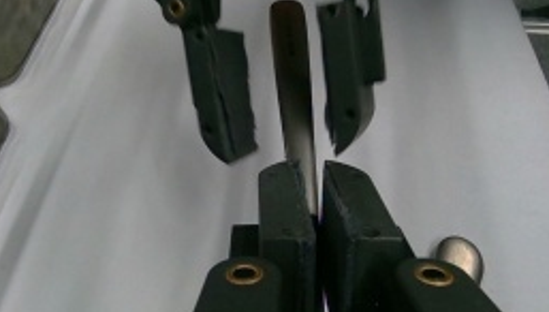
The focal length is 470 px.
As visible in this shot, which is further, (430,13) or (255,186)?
(430,13)

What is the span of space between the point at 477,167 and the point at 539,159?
0.028 meters

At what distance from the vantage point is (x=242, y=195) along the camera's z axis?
0.654 feet

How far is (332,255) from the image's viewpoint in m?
0.084

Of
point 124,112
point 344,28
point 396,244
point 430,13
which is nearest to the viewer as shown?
point 396,244

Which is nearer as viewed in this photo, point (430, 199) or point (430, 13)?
point (430, 199)

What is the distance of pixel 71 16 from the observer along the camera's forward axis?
0.280m

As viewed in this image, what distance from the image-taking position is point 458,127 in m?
0.219

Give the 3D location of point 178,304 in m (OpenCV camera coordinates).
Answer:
(-0.036, 0.055, 0.170)

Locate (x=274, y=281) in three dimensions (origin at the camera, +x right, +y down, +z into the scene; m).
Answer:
(0.000, 0.018, 0.067)

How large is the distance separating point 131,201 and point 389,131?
0.121m

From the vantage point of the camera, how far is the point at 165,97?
23.6 centimetres

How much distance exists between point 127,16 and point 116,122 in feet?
0.281

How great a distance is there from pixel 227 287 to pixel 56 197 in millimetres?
161

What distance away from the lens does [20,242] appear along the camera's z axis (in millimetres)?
188

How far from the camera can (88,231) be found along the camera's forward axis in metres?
0.190

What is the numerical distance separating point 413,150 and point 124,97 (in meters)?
0.144

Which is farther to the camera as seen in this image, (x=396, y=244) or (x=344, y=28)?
(x=344, y=28)

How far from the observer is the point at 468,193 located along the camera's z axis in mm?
196

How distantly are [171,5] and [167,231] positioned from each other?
92 millimetres

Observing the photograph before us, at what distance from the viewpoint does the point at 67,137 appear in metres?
0.221

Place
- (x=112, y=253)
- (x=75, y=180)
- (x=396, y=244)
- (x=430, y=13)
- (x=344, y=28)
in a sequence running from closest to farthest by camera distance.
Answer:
(x=396, y=244) < (x=344, y=28) < (x=112, y=253) < (x=75, y=180) < (x=430, y=13)

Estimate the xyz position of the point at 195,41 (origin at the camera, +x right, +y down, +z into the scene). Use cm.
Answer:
(-2.4, -3.4, 14.0)
